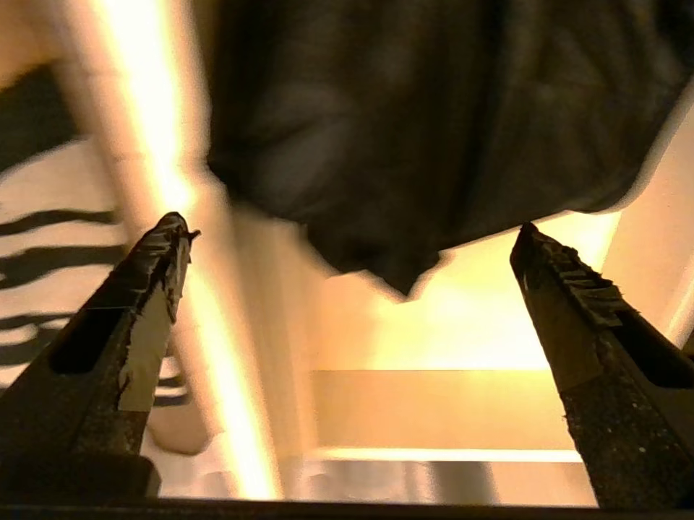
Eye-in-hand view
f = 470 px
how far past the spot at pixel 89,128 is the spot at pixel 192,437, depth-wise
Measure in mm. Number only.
344
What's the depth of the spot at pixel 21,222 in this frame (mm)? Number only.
579
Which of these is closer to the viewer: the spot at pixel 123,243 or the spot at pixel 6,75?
spot at pixel 6,75
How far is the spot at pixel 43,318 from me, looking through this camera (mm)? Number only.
675
